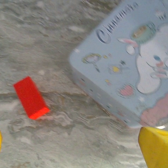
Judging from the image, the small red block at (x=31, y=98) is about 6 cm long.
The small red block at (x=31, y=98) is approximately 3 cm in width.
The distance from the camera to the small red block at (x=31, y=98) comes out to 20 cm.
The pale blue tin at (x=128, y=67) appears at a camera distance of 16 cm.
